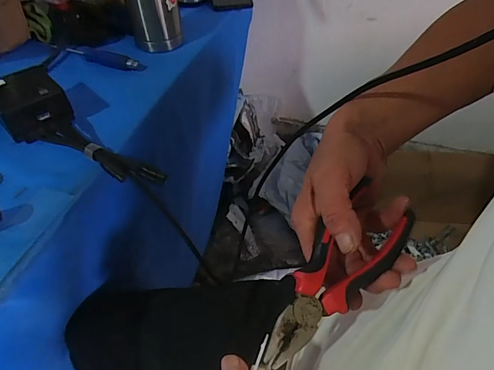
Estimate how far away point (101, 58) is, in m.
0.568
